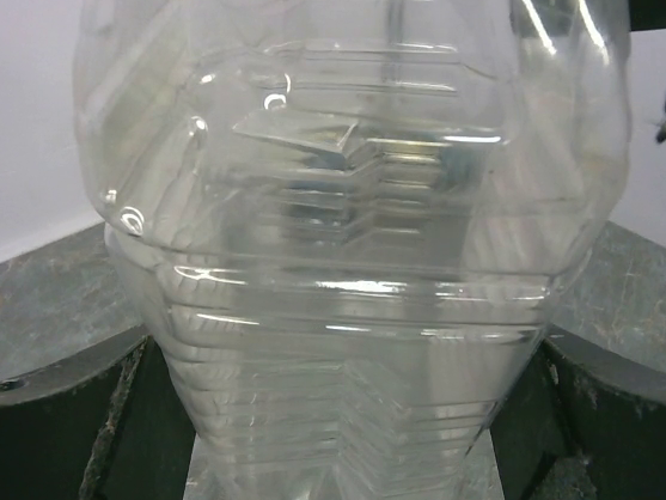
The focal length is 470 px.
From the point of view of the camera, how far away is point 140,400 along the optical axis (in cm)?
9.7

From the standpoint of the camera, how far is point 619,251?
687mm

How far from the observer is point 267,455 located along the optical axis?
2.96 inches

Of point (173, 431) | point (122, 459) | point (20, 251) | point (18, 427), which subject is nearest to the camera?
point (18, 427)

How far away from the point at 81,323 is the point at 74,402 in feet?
1.773

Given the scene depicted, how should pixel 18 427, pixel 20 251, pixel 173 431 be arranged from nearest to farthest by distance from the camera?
pixel 18 427
pixel 173 431
pixel 20 251

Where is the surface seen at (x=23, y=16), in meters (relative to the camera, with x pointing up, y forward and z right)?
(0.262, 0.528, -0.347)

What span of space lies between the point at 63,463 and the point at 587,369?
8.8cm

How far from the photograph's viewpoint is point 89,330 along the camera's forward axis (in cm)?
54.3

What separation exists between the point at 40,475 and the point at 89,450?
12 mm

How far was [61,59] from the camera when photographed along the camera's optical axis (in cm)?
57.4

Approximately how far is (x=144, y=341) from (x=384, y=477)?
0.196 ft

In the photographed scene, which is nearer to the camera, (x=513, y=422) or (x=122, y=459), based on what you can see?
(x=122, y=459)

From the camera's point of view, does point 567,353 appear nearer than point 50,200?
Yes

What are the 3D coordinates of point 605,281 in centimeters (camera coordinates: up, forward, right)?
(-4.4, 63.6, 38.0)

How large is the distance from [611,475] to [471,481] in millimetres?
411

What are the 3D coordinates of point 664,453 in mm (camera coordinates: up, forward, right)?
(-26, 59, 43)

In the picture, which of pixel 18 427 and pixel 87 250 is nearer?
pixel 18 427

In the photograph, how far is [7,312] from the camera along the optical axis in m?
0.559

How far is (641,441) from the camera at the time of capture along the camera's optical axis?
63mm

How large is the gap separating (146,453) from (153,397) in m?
0.011

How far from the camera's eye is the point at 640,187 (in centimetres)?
72.2

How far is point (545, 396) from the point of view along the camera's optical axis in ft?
0.312
